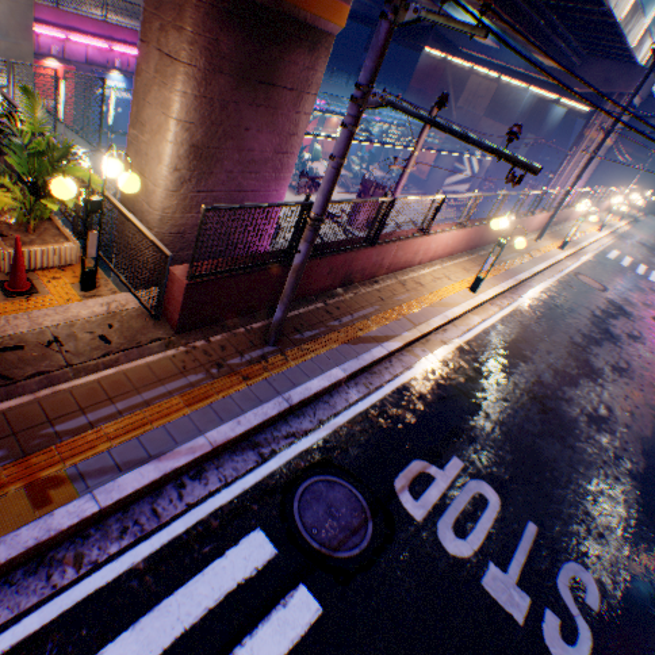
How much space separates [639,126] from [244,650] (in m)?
48.7

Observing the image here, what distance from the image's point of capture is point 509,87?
3951 centimetres

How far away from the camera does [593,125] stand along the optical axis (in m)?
28.5

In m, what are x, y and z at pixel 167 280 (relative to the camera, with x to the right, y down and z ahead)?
(-2.30, -0.69, 6.10)

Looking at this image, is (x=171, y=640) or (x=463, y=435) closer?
(x=171, y=640)

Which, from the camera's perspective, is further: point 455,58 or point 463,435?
point 455,58

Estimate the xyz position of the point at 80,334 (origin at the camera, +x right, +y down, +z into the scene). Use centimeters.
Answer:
(-339, 8, 586)

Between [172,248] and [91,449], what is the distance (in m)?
4.01

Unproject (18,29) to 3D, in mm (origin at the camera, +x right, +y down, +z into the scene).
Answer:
(-12944, -12504, 16798)

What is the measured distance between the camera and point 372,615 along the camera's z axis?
4.86 metres

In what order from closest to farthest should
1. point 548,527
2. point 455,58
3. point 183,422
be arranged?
point 183,422, point 548,527, point 455,58

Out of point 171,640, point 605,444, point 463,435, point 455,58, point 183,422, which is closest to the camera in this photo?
point 171,640

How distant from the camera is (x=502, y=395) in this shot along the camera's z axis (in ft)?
29.9

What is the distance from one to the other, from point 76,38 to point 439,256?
23.0m

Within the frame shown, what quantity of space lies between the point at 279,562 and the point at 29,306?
469 cm

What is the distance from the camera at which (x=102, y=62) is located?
23.3 metres

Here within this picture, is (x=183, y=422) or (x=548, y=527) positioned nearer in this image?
(x=183, y=422)

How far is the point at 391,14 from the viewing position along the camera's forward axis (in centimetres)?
463

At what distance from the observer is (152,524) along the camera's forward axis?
4720mm

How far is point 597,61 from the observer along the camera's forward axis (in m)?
27.2

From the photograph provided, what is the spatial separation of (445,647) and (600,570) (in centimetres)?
301

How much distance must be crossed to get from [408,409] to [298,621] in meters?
3.89

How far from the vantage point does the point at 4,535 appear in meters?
3.99
